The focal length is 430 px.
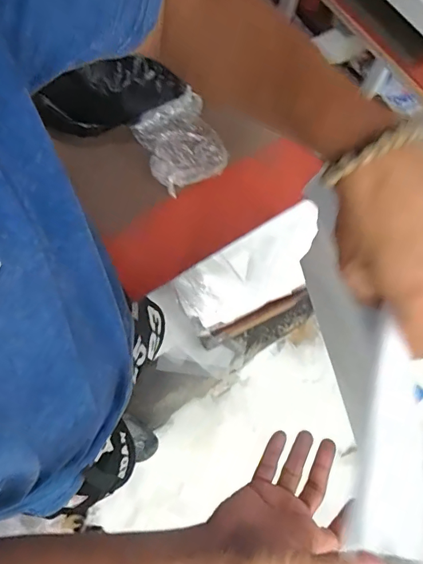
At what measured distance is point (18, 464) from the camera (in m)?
0.353

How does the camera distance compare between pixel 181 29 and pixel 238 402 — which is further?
pixel 238 402

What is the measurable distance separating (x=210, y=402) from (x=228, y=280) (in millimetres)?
594

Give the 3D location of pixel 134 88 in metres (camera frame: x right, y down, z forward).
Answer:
(-0.120, -0.300, 0.661)

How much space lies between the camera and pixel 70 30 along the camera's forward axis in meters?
0.298

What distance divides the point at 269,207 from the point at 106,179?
0.277m

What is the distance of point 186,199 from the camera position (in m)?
0.704

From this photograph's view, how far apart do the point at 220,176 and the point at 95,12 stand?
0.408 meters

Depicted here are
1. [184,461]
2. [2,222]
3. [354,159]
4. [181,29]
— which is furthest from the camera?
[184,461]

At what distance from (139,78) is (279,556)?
25.12 inches

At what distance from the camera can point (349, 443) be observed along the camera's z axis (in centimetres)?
138.9

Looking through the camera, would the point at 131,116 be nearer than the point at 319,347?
Yes

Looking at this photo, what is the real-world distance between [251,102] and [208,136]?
1.393 feet

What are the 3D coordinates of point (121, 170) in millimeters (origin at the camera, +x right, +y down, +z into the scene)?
(-150, -186, 711)

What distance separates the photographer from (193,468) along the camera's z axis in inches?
52.74

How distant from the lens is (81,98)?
654 mm

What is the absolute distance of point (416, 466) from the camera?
135.5cm

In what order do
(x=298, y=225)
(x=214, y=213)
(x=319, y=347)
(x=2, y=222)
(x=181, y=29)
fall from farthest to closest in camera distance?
(x=319, y=347), (x=298, y=225), (x=214, y=213), (x=181, y=29), (x=2, y=222)

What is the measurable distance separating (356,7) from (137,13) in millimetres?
724

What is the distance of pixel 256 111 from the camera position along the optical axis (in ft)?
1.036

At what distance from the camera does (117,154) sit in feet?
2.333

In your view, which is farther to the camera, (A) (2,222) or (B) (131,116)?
(B) (131,116)

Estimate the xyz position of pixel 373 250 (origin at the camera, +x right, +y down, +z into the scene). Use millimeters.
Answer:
(97, -19, 255)
